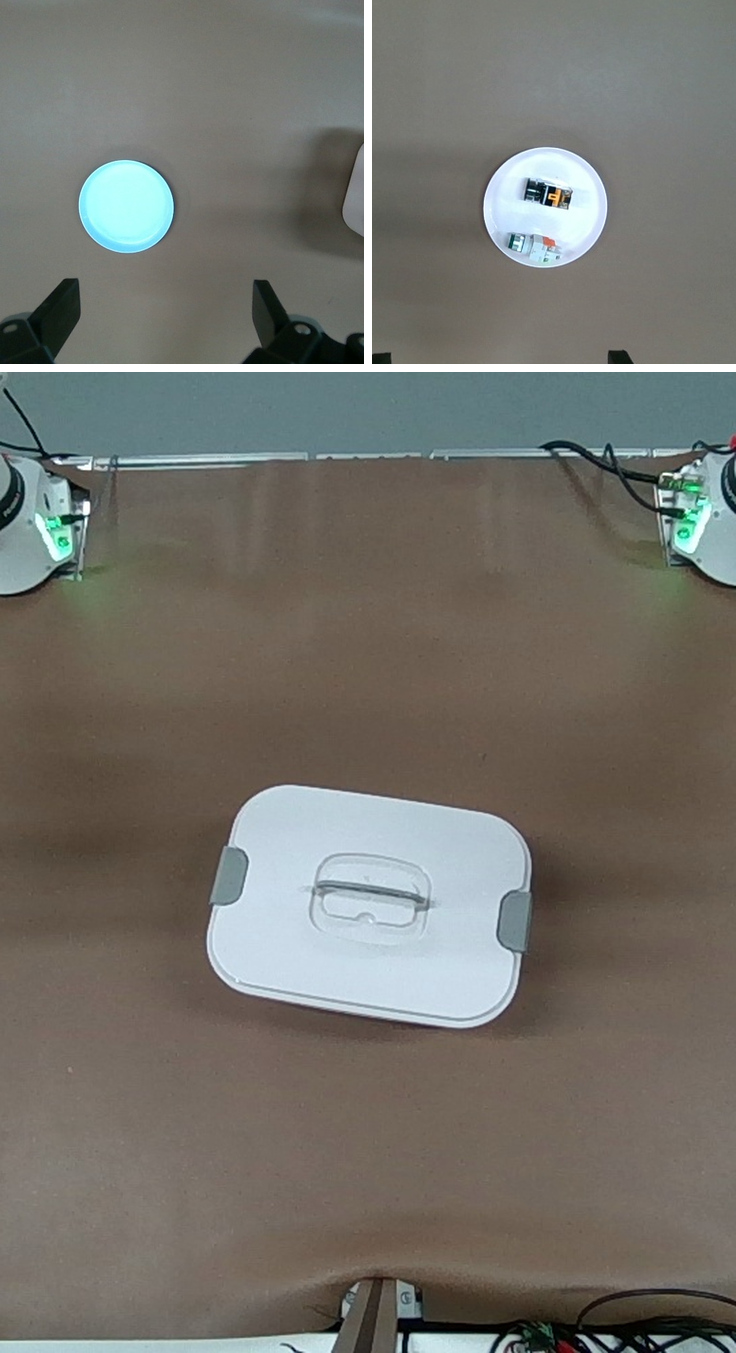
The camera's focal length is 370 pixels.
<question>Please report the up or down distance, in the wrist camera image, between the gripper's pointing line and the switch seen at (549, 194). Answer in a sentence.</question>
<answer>Relative to where the jaws point in the wrist view, the switch seen at (549, 194) is 6.0 cm up.</answer>
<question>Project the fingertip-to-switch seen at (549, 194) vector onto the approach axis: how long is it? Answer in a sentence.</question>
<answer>Measured along the approach axis, the fingertips are short of the switch seen at (549, 194) by 37.9 cm.</answer>
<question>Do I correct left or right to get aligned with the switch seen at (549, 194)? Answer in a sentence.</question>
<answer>To reach the switch seen at (549, 194), the hand has to go right.</answer>
